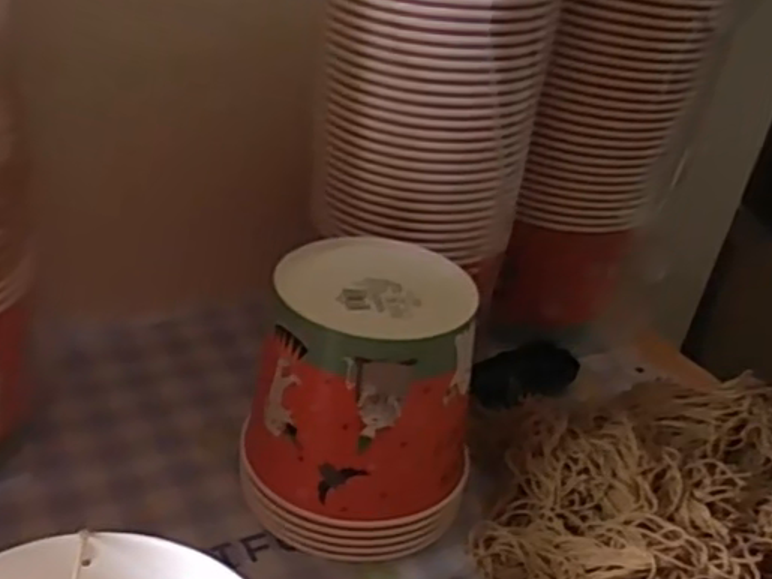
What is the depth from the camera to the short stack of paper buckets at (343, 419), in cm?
56.1
